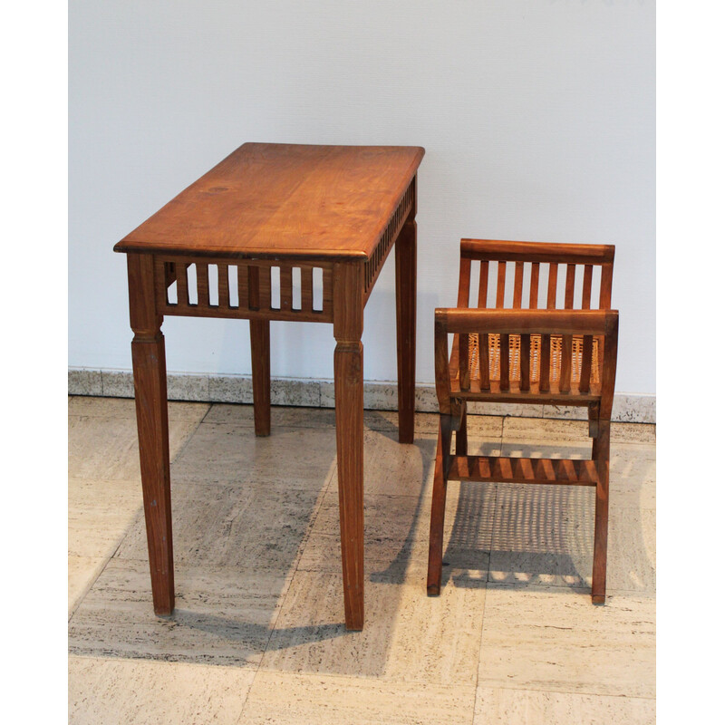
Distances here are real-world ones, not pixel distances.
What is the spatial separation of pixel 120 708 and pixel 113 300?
1.81 meters

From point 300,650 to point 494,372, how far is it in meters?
0.86

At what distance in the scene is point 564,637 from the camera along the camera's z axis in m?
2.43

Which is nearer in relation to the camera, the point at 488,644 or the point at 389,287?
the point at 488,644

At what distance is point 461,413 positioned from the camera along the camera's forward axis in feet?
9.46

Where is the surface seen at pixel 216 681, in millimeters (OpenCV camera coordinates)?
(-328, 714, 2297)

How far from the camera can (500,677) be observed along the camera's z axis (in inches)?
90.3

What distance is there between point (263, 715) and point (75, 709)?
412mm

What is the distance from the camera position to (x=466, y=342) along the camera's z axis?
239 cm

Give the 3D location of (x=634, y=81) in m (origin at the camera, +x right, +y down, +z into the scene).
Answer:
(0.85, -0.88, 3.21)

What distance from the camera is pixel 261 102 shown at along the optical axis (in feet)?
11.1

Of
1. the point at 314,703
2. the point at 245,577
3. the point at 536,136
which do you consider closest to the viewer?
the point at 314,703

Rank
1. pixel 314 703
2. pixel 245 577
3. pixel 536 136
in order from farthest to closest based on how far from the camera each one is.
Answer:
1. pixel 536 136
2. pixel 245 577
3. pixel 314 703

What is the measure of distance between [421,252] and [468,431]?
0.63 m

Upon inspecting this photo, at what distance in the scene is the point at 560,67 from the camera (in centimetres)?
322

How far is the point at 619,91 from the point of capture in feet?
10.6

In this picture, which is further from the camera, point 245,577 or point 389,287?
point 389,287

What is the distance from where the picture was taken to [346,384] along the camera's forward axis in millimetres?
2246

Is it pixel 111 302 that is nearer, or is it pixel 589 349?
pixel 589 349

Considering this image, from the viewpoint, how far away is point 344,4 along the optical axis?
325 centimetres

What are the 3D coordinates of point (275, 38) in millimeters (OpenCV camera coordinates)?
(-283, -1050, 3320)

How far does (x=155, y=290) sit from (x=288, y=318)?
30cm

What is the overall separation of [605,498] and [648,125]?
1.33 m
